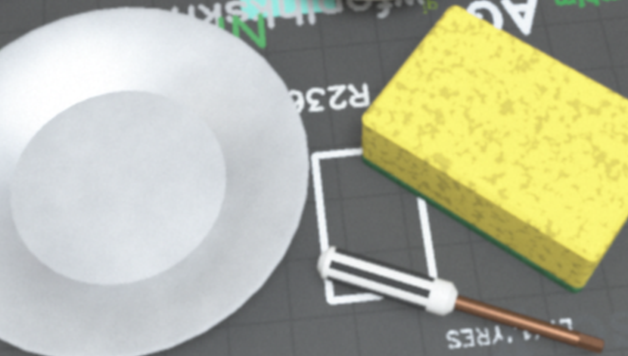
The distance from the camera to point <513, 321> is 42 centimeters.
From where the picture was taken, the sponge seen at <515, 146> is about 42 centimeters away.
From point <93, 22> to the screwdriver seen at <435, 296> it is 20 centimeters.
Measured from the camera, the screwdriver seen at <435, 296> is 42 centimeters away.
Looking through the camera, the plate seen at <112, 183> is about 46 centimeters away.
